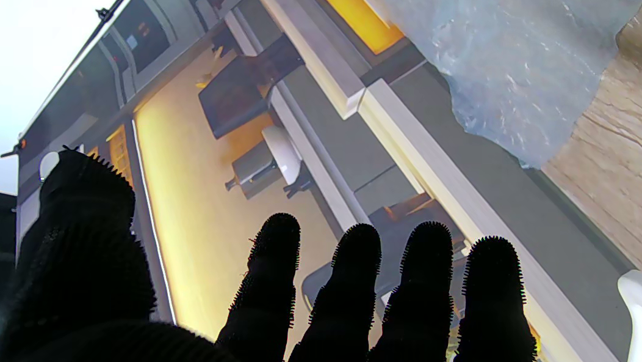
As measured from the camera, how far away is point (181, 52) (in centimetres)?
90.2

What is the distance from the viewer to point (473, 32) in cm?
36.9

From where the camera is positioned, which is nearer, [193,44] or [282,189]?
[282,189]

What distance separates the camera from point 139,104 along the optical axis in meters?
0.893

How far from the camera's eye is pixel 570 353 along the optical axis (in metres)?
0.378

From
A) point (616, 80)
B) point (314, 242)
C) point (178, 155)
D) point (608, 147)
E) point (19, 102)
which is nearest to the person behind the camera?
point (616, 80)

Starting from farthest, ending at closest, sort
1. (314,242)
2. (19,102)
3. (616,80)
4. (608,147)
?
(19,102) > (314,242) > (608,147) > (616,80)

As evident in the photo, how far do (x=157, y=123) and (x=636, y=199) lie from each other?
2.909ft

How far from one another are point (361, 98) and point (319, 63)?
0.137 meters

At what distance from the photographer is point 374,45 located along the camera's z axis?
2.162 ft

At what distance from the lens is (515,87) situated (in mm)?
369

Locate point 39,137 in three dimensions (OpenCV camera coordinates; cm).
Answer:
(-92.1, -14.2, 107.9)

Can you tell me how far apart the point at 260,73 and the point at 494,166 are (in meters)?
0.514

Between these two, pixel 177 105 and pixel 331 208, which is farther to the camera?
pixel 177 105

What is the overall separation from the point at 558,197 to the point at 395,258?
0.231 meters

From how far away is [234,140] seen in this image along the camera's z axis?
705mm

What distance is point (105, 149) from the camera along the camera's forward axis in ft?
2.898

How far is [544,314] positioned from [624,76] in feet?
1.005

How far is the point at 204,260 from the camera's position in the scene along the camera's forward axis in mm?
618

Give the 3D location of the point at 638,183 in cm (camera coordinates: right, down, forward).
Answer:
(26.4, 0.2, 27.7)

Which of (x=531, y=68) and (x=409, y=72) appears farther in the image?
(x=409, y=72)

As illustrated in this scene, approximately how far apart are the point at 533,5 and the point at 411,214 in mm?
312

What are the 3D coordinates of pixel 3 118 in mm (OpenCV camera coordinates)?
(-1202, -234, 1248)
